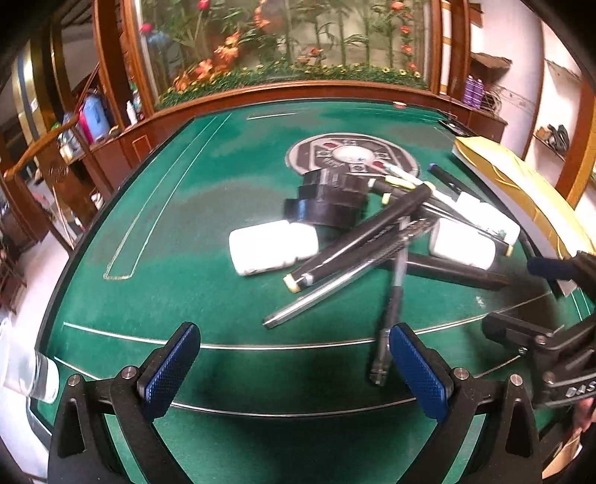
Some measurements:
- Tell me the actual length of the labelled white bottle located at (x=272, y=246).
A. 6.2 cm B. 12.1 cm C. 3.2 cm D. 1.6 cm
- A
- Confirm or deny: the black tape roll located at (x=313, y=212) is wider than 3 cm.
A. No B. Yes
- A
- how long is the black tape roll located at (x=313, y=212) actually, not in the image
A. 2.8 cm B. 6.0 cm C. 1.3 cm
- B
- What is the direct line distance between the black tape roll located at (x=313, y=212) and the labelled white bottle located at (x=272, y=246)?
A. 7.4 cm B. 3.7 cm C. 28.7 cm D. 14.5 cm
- B
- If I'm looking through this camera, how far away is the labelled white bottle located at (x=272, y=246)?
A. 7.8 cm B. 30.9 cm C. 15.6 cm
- C
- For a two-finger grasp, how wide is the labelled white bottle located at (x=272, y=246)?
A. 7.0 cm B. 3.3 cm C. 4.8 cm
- B
